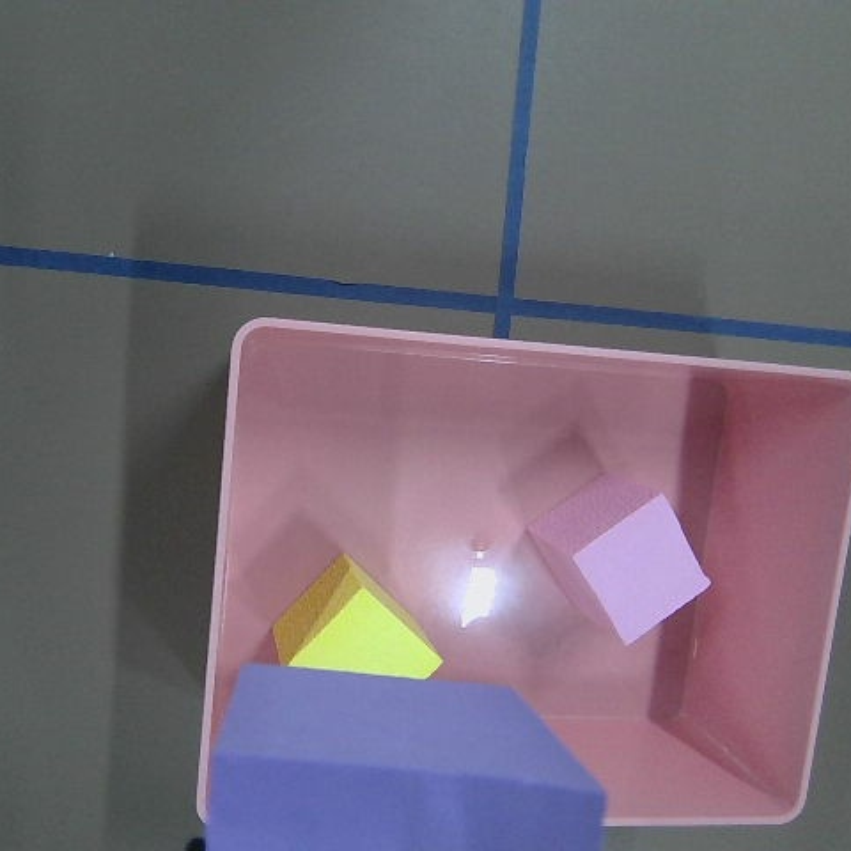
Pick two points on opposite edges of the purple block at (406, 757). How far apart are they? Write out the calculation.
Physical span: about 5.7 cm
Edge pixels: (213, 757), (573, 757)
Span in pixels = 573 - 213 = 360 px
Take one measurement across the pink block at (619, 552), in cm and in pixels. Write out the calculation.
Physical span: about 8.5 cm
Edge pixels: (578, 493), (666, 618)
Span in pixels = sqrt((666 - 578)^2 + (618 - 493)^2) = 153 px
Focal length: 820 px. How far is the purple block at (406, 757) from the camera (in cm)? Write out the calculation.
Depth = focal length * physical span / span in pixels = 820 * 5.7 / 360 = 13.0 cm
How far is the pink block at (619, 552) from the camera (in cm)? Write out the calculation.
Depth = focal length * physical span / span in pixels = 820 * 8.5 / 153 = 45.6 cm
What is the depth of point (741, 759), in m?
0.483
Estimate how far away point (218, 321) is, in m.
0.462
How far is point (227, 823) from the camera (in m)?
0.123
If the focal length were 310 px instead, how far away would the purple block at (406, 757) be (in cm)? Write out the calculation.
Depth = focal length * physical span / span in pixels = 310 * 5.7 / 360 = 4.9 cm
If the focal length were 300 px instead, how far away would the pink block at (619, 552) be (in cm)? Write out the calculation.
Depth = focal length * physical span / span in pixels = 300 * 8.5 / 153 = 16.7 cm
